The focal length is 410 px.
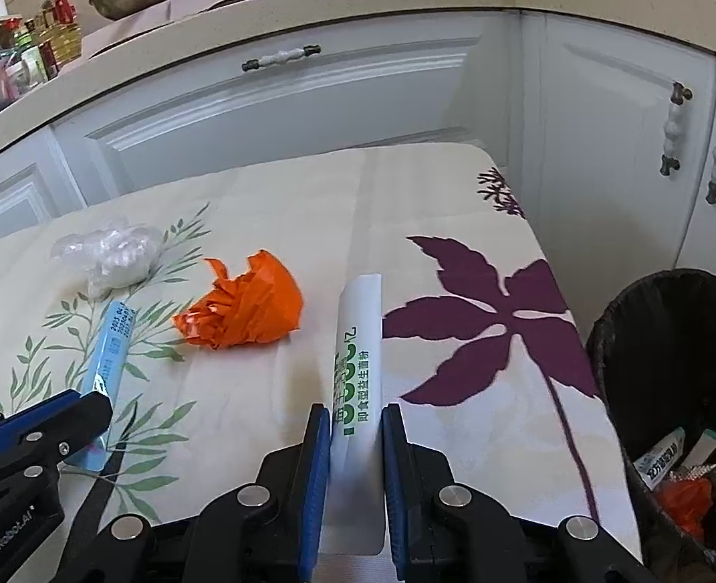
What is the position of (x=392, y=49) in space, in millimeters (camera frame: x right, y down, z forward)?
(55, -386, 574)

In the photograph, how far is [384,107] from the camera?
63.7 centimetres

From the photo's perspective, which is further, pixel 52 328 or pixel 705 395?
pixel 705 395

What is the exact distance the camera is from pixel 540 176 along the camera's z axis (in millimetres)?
703

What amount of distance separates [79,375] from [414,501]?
214 mm

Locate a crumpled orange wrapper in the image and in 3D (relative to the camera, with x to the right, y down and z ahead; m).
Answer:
(248,302), at (-0.048, 0.005, 0.177)

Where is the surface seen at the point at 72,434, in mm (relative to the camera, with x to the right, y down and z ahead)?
(-110, 53, 124)

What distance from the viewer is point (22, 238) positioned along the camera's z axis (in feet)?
1.37

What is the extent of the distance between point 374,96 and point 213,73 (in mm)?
257

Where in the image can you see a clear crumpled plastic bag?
(111, 252)

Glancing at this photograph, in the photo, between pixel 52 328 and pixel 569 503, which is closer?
pixel 569 503

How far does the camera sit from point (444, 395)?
0.16 metres

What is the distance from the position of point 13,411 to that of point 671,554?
40.3cm

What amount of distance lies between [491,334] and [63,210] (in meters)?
0.72

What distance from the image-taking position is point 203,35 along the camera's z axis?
1.581 ft

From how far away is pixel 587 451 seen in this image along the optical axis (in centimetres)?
12.7

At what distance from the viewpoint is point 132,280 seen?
25.2cm

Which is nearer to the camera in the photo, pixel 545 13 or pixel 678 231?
pixel 678 231

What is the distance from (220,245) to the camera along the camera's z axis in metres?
0.28
